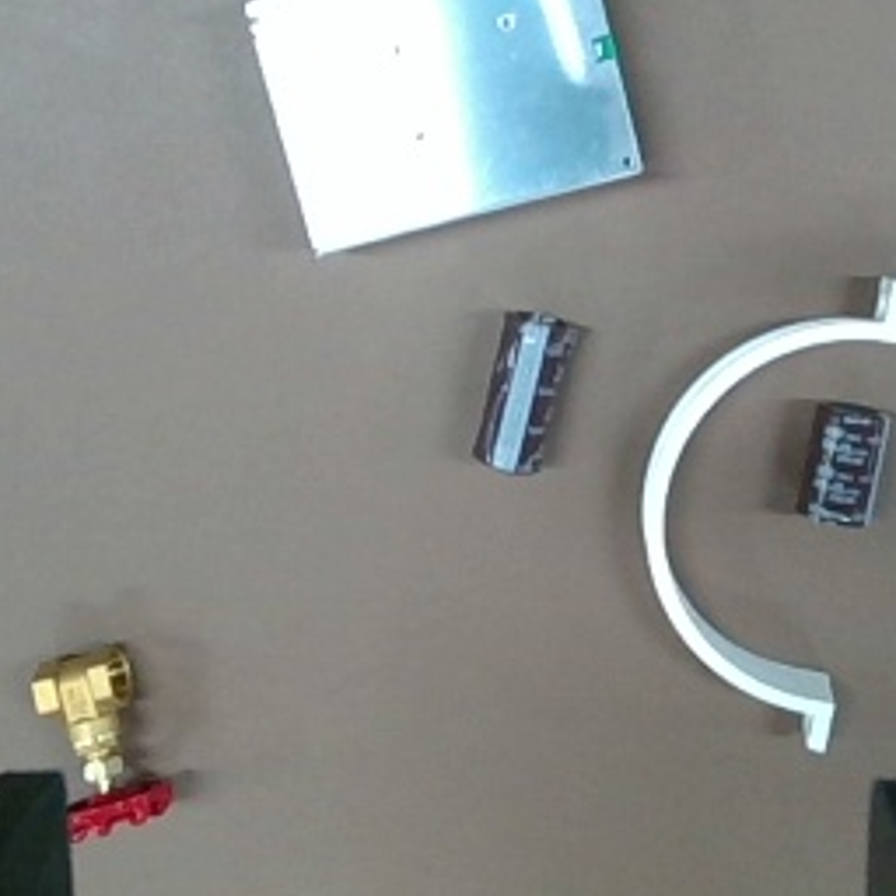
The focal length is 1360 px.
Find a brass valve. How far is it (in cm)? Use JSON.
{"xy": [78, 691], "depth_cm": 56.9}
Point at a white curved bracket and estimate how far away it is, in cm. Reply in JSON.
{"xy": [796, 691], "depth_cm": 56.3}
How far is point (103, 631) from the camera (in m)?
0.59
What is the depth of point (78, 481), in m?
0.58
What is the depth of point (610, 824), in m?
0.60
